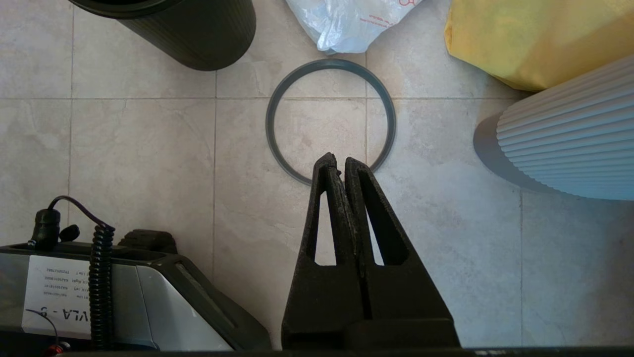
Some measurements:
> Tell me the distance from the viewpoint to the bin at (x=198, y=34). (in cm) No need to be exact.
The bin at (x=198, y=34) sits about 49 cm away.
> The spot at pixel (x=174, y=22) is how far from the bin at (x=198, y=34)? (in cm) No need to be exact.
About 6 cm.
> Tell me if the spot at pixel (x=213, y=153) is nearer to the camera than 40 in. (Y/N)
Y
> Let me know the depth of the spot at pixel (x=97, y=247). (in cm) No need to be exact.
Close to 38 cm.
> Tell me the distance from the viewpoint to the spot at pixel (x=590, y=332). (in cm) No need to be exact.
Estimated at 61 cm.
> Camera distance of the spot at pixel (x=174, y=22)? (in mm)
About 428 mm from the camera.
